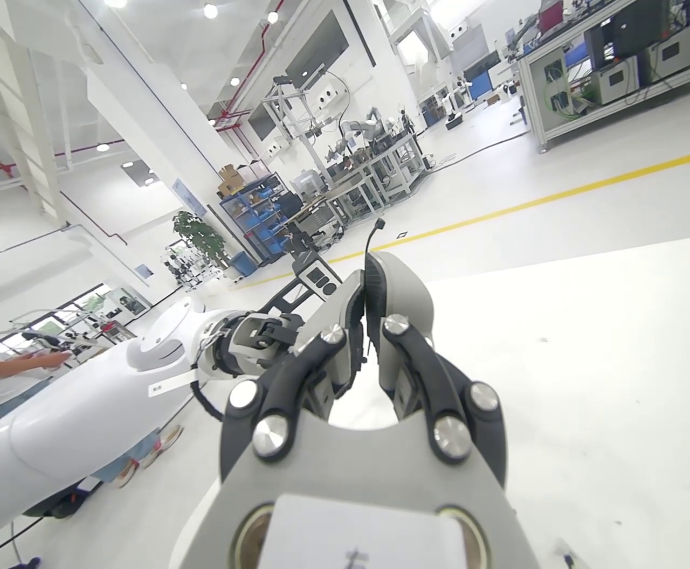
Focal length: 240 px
How much distance separates the camera from the spot at pixel (580,116)?
a) 224 cm
b) 59 cm
c) 115 cm
Answer:
a) 224 cm
Okay, the spot at pixel (421,424) versus the spot at pixel (203,27): which one's closer to the camera?
a) the spot at pixel (421,424)
b) the spot at pixel (203,27)
Answer:
a) the spot at pixel (421,424)
How far does the spot at pixel (627,449) lie from the point of view of this shot?
a) 22 cm
b) 39 cm
c) 70 cm
Answer:
a) 22 cm
Looking from the camera, how much further away is the spot at pixel (370,92) than the spot at pixel (199,32)?
a) 142 cm
b) 281 cm
c) 101 cm
d) 200 cm
Answer:
a) 142 cm
Say the depth of the spot at pixel (496,313).
a) 42 cm
b) 14 cm
c) 8 cm
d) 24 cm
Answer:
a) 42 cm
From the spot at pixel (580,116), how far is the spot at pixel (203,27)?
a) 922 cm
b) 1450 cm
c) 586 cm
Answer:
c) 586 cm
